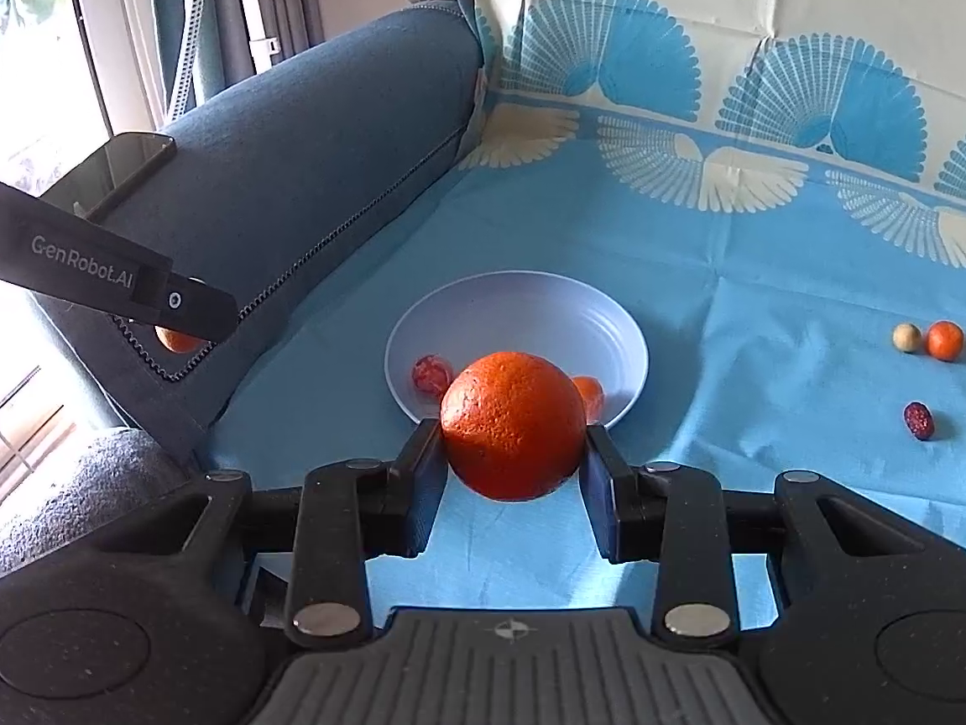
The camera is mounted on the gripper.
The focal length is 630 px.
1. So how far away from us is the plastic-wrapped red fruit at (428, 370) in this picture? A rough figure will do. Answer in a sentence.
In camera coordinates, the plastic-wrapped red fruit at (428, 370) has a depth of 44 cm.
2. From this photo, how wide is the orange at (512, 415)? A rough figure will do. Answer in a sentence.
The estimated width of the orange at (512, 415) is 3 cm.
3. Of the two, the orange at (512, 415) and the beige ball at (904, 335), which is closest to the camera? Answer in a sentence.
Looking at the orange at (512, 415) and the beige ball at (904, 335), the camera sits closer to the orange.
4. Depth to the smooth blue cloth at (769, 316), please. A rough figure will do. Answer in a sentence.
Seen from the camera, the smooth blue cloth at (769, 316) lies at a depth of 52 cm.
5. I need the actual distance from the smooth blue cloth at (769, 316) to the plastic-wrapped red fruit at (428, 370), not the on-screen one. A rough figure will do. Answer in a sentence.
Measured point to point, the smooth blue cloth at (769, 316) and the plastic-wrapped red fruit at (428, 370) are 30 cm apart.
